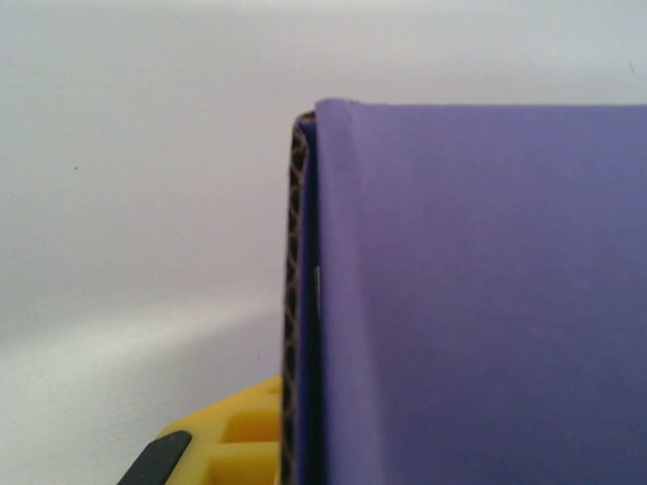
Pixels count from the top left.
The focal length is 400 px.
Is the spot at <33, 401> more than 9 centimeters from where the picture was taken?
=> Yes
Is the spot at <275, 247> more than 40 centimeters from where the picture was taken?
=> No
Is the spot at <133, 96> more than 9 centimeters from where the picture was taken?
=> Yes
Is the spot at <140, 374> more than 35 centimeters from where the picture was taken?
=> No
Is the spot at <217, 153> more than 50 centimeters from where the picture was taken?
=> No
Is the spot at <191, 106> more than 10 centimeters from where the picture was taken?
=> Yes
